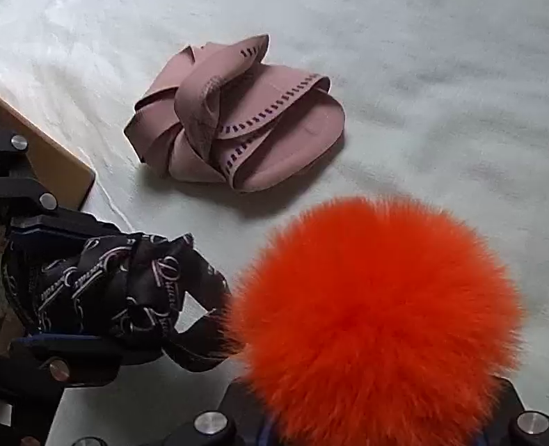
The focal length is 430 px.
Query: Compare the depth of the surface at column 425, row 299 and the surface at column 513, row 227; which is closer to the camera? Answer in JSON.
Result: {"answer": "surface at column 425, row 299"}
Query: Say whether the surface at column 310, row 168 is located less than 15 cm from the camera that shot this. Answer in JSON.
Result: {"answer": false}
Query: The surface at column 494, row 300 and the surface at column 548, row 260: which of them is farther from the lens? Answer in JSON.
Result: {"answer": "surface at column 548, row 260"}
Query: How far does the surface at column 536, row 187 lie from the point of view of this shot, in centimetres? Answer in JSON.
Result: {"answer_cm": 15.1}
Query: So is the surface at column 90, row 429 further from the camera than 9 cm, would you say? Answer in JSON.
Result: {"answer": true}
